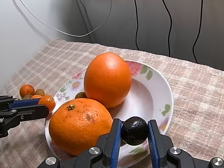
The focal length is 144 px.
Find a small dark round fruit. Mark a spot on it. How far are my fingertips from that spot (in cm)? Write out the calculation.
Where the fingertips would meet: at (134, 127), depth ≈ 12.9 cm
Small dark round fruit: at (134, 130), depth ≈ 11.1 cm
Ahead = object depth - fingertip depth = 11.1 - 12.9 = -1.8 cm
Right of the fingertips ≈ 0.0 cm
Down from the fingertips ≈ -0.2 cm
Distance = √(ahead² + right² + down²) = √((-1.8)² + 0.0² + (-0.2)²) = 1.8 cm
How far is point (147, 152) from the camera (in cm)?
12.5
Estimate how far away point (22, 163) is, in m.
0.16
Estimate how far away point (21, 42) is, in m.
0.38
